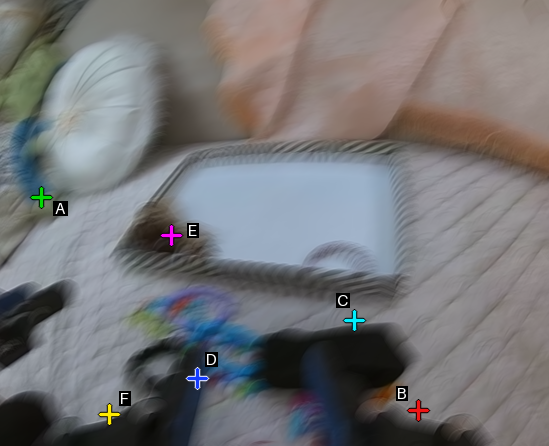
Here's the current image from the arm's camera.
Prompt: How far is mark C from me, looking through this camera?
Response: 240 mm

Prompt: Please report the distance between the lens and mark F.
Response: 200 mm

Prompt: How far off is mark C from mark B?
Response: 98 mm

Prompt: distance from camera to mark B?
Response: 167 mm

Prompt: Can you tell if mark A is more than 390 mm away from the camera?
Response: yes

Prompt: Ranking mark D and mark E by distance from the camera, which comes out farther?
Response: mark E

